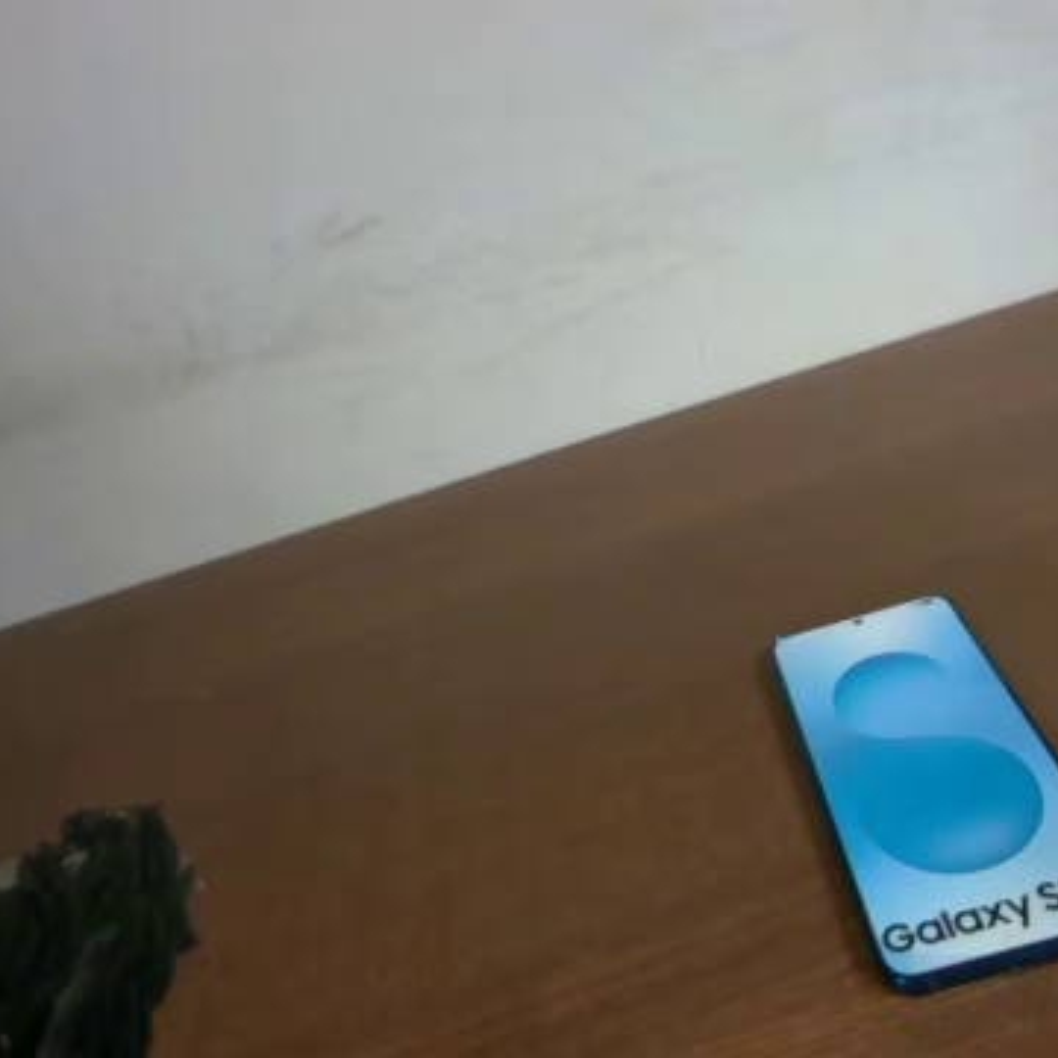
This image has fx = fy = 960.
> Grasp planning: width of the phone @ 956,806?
It measures about 75 millimeters.
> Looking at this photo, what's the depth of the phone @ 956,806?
It's about 297 millimeters away.
